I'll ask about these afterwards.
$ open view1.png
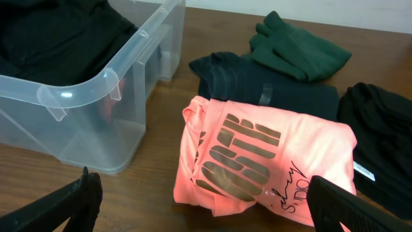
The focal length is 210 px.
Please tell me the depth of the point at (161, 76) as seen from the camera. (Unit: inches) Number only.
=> 13.2
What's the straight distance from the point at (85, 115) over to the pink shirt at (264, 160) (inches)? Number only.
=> 6.2
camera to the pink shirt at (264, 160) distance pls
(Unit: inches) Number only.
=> 7.9
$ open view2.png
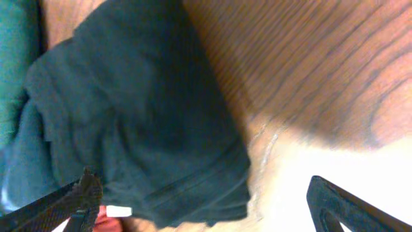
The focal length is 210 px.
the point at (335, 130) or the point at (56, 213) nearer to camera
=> point at (56, 213)
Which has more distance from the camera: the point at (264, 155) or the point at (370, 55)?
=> point at (264, 155)
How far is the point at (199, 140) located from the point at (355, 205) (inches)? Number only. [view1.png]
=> 6.3
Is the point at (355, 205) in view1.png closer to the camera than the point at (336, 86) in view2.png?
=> Yes
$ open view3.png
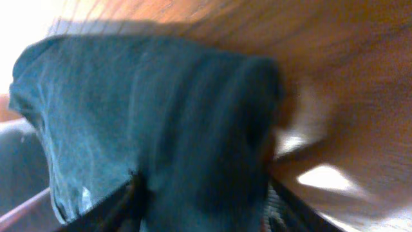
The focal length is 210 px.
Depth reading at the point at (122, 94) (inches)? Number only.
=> 3.8
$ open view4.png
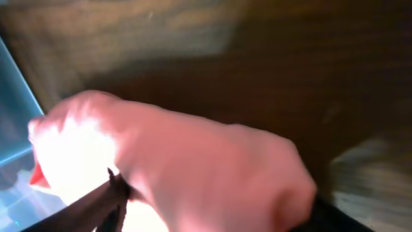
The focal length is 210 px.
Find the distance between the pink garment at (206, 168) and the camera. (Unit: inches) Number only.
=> 2.7
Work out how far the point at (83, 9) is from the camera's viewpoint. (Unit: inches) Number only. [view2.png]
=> 7.5
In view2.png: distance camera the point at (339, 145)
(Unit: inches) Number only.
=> 4.7
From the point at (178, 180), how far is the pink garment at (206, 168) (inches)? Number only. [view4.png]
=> 0.4
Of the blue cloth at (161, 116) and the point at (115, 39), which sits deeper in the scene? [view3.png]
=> point at (115, 39)
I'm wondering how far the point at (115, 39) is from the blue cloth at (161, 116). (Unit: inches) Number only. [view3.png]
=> 2.2
